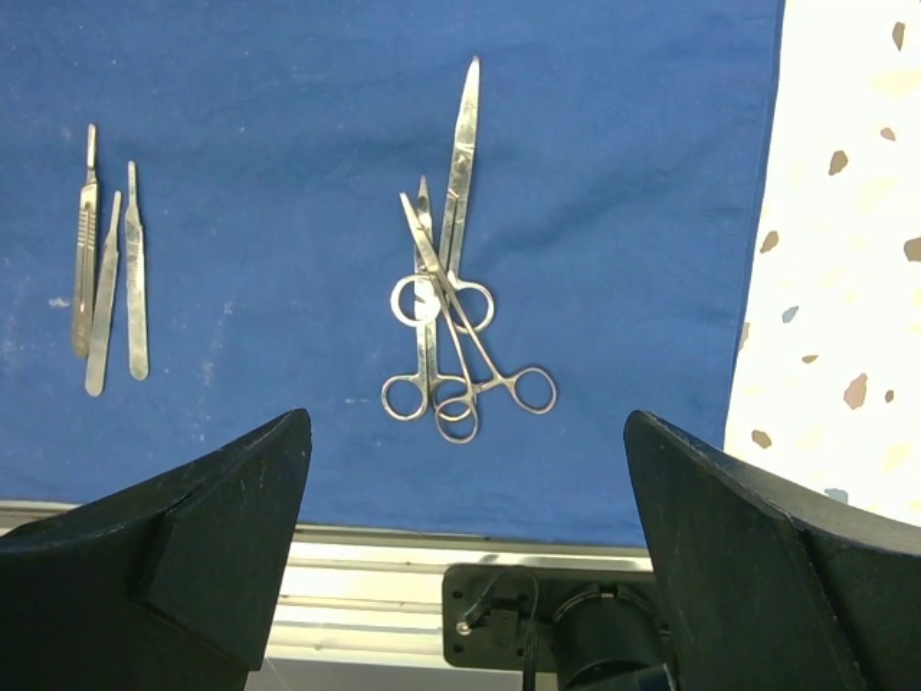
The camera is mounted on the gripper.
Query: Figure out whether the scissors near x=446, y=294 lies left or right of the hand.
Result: Left
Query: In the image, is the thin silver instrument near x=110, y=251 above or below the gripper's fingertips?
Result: Above
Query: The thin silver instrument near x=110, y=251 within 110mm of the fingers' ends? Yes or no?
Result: No
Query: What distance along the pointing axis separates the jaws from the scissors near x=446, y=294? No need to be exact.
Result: 139mm
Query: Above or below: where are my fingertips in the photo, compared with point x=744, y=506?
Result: Above
